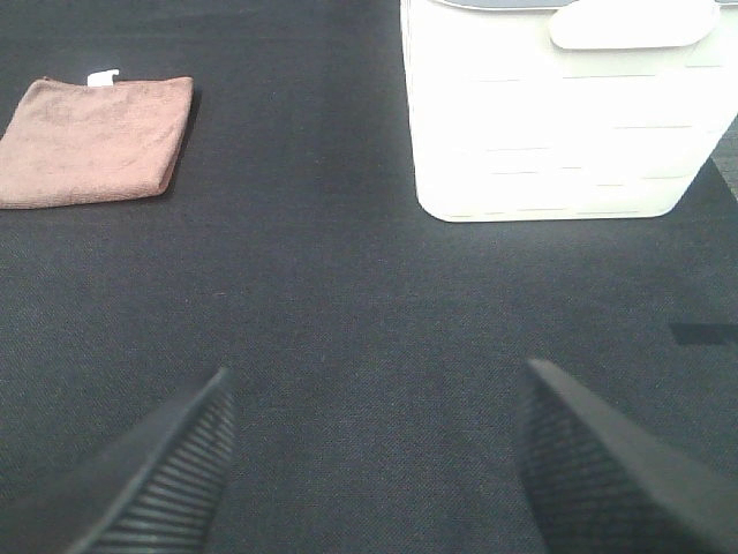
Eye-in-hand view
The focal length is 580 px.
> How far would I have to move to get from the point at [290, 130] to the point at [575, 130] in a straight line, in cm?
~27.4 cm
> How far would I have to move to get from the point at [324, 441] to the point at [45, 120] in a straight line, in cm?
~42.3 cm
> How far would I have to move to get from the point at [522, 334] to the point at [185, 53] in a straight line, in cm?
~47.6 cm
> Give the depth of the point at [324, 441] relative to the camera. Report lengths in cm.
36.2 cm.
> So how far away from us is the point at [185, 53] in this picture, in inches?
That's 25.2 in.
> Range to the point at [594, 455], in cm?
It's about 8.7 cm away.
